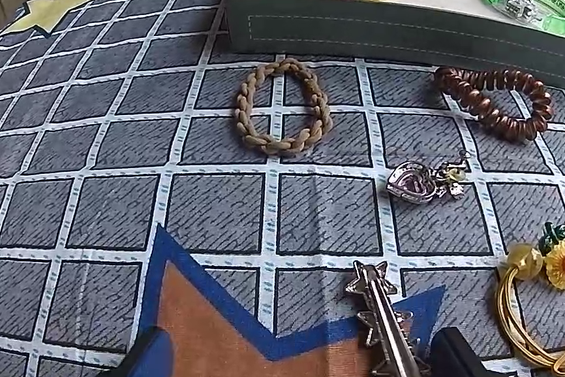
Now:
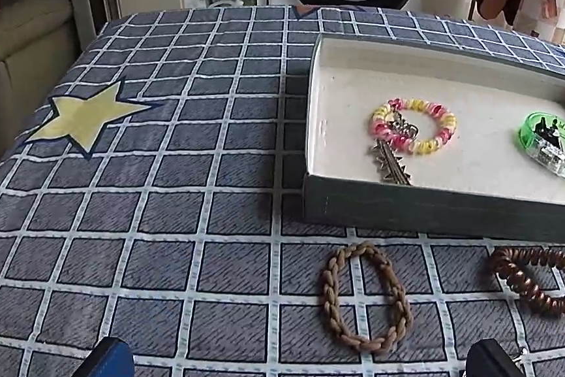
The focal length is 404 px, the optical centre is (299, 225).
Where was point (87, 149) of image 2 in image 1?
[48, 31]
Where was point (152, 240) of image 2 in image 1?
[87, 83]
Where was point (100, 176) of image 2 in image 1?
[54, 47]
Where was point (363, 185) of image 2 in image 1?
[286, 0]
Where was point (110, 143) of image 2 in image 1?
[70, 22]
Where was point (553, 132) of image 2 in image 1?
out of view
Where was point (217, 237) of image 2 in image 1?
[146, 72]
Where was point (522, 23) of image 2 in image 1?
out of view
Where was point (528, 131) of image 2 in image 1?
out of view
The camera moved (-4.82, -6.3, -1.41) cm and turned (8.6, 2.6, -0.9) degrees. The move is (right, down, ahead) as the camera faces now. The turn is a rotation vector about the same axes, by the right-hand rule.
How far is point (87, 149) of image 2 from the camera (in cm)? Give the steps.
In image 1: (48, 31)
Lens distortion: too large to triangulate
Depth ≈ 27.8 cm
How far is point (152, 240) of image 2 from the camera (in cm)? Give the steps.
In image 1: (87, 83)
Lens distortion: too large to triangulate
Depth ≈ 22.1 cm
